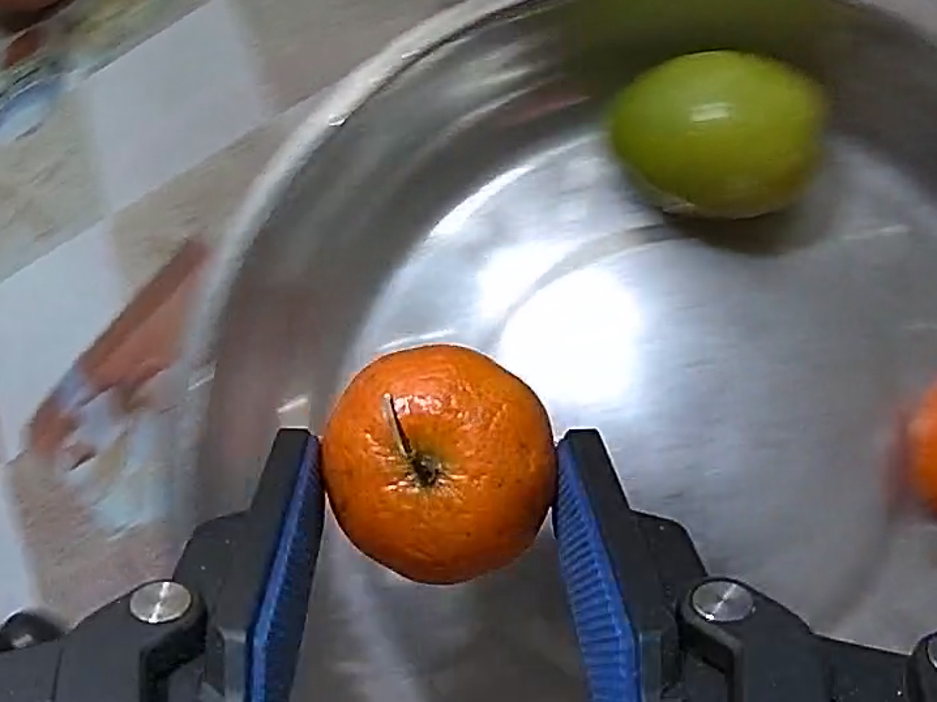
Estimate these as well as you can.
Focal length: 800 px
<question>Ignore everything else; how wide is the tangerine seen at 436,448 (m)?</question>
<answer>0.035</answer>
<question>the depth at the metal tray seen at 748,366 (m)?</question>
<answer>0.180</answer>
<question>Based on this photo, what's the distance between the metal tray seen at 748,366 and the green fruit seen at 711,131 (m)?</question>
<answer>0.057</answer>
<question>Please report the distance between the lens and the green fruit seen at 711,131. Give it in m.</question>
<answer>0.168</answer>
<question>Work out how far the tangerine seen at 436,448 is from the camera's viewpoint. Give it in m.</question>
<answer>0.110</answer>
